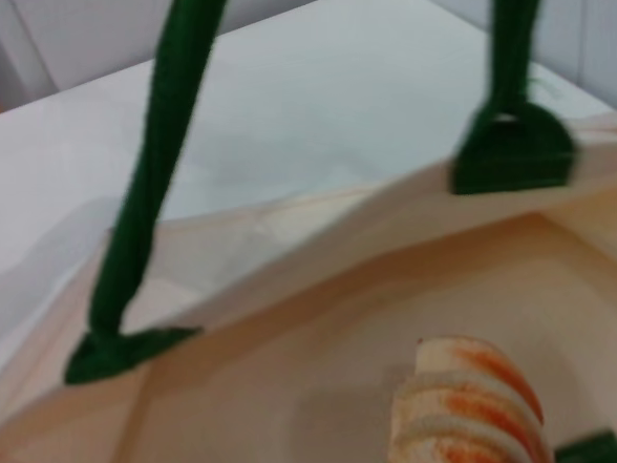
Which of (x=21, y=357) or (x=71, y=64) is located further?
(x=71, y=64)

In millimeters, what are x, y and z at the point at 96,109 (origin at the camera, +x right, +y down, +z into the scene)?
(-218, -125, 656)

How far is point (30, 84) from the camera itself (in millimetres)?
698

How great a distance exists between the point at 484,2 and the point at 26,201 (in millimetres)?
443

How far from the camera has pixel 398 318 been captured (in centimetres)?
35.6

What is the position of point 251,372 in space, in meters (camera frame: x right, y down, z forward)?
(-0.032, 0.078, 0.353)

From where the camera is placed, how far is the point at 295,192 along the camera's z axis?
0.470 meters

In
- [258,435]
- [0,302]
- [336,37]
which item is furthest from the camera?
[336,37]

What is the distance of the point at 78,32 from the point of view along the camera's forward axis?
0.688 meters

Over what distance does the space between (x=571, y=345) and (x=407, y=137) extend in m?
0.224

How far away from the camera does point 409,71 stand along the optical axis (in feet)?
1.859

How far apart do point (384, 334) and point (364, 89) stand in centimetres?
27.8

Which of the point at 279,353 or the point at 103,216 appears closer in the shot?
the point at 279,353

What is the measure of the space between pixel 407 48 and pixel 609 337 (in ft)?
1.205

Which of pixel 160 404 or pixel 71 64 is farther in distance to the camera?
pixel 71 64

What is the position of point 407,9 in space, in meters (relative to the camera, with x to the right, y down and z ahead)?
(0.103, -0.231, 0.663)

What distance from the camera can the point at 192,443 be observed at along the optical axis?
32.7cm

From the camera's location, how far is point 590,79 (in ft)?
1.705

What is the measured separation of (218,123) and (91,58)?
22.5cm

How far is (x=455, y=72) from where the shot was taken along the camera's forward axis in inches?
21.54

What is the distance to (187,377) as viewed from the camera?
0.361 m

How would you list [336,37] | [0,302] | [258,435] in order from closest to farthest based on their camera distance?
[258,435] < [0,302] < [336,37]

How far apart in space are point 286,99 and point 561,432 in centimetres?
38.7
